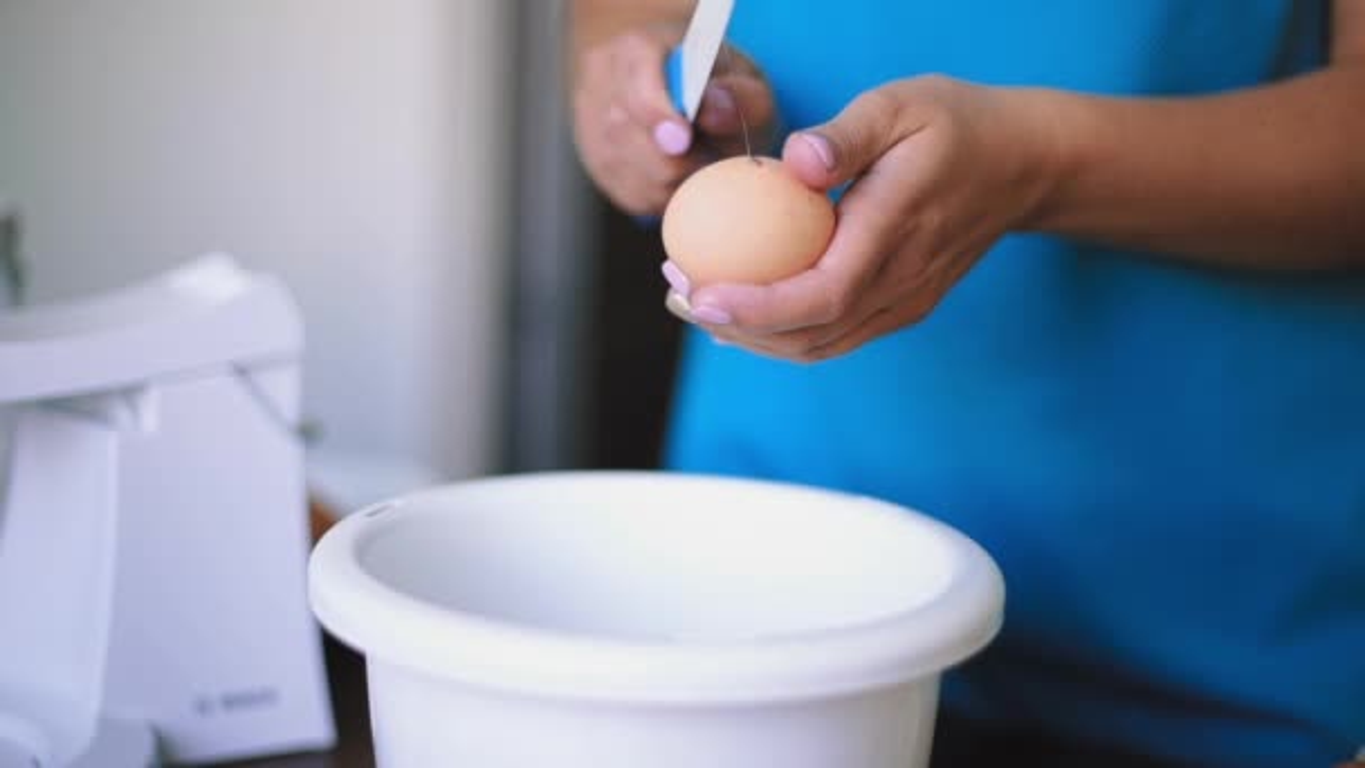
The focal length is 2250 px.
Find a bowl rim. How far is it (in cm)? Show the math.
Position in the image: (645, 659)
Edge pixels: (315, 611), (995, 632)
Span in the image = √((995 - 315)² + (632 - 611)²) = 680 px
True span ≈ 20.2 cm
Depth = focal length · true span / span in the image = 2250 · 20.2 / 680 = 66.8 cm
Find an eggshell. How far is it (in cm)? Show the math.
Position in the image: (746, 223)
Edge pixels: (663, 227), (834, 218)
Span in the image = √((834 - 663)² + (227 - 218)²) = 171 px
True span ≈ 6.1 cm
Depth = focal length · true span / span in the image = 2250 · 6.1 / 171 = 80.3 cm
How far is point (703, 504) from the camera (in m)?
0.841
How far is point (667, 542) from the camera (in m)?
0.850
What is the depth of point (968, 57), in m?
0.962
